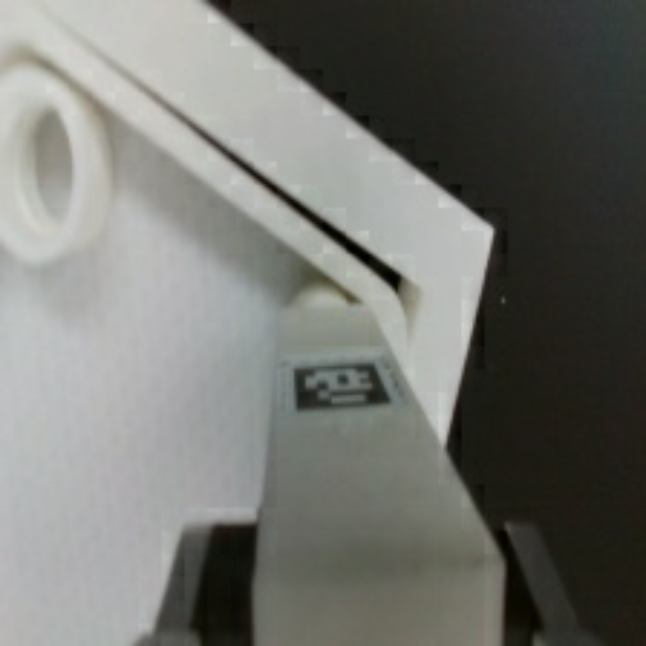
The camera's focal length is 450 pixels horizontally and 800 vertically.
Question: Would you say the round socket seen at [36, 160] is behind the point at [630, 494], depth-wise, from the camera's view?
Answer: no

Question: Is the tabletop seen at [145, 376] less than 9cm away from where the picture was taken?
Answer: no

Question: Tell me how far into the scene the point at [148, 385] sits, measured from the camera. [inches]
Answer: Roughly 7.1in from the viewpoint.

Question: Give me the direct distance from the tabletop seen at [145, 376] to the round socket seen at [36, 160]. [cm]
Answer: Straight line: 5.8cm.

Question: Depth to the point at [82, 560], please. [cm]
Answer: Around 18.4cm.

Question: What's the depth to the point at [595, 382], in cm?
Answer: I'd say 20.2cm.

